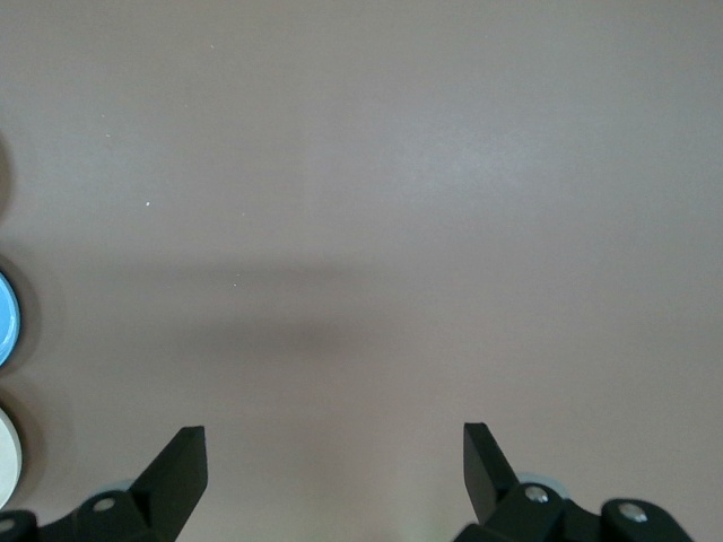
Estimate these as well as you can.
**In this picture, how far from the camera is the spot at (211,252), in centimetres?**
59.7cm.

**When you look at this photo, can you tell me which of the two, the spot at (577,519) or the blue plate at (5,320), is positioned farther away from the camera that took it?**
The blue plate at (5,320).

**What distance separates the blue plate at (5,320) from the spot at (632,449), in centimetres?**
89.3cm.

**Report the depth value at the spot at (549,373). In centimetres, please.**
59.9cm.

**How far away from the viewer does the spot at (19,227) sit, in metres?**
0.604m.

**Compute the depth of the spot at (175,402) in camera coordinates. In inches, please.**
25.0in.

